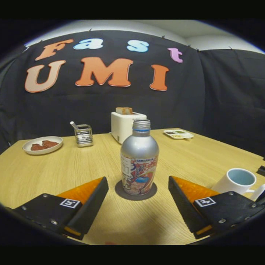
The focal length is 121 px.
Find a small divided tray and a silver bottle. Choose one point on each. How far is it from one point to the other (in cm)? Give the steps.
Small divided tray: pixel (178, 134), depth ≈ 58.1 cm
Silver bottle: pixel (139, 158), depth ≈ 17.3 cm
Difference across the image ≈ 22.4 cm
Depth difference = 58.1 - 17.3 = 40.8 cm
Straight-line distance = √(difference across the image² + depth difference²) = √(22.4² + 40.8²) = 46.5 cm
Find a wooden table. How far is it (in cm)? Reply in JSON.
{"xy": [42, 176], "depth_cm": 22.5}
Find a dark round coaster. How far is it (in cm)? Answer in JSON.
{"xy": [135, 198], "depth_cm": 20.0}
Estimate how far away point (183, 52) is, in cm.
60.9
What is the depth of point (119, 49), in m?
0.506
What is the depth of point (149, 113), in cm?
70.1
